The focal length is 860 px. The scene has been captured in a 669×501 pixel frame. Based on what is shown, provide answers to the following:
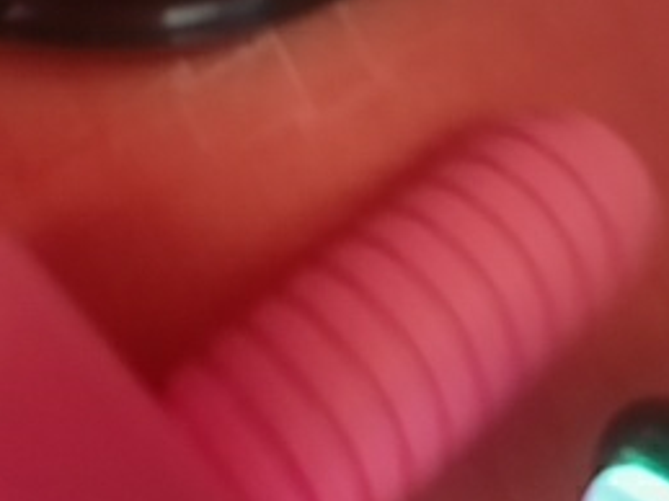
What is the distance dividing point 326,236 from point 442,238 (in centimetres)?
1.5

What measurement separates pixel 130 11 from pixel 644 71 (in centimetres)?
5.3

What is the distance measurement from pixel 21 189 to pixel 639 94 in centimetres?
6.1

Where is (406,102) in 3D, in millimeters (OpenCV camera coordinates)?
(7, -14, 80)

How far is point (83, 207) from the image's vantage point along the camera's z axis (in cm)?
7.2

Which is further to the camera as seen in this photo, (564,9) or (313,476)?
(564,9)

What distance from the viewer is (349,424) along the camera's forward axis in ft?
0.201

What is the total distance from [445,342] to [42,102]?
38 mm

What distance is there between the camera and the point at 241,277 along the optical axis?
7.7 centimetres

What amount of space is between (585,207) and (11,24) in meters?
0.047

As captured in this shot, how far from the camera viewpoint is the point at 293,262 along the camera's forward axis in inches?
3.10

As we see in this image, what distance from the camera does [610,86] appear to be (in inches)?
3.38

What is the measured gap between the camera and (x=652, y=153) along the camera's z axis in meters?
0.089

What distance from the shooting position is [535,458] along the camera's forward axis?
0.091 meters

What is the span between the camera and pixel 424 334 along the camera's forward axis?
6.4cm

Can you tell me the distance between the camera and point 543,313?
0.069 m

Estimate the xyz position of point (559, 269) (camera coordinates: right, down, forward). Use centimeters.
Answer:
(1.8, 0.2, 6.9)

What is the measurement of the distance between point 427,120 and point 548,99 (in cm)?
1.3

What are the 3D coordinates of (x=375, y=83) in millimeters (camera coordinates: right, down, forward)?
(4, -15, 78)
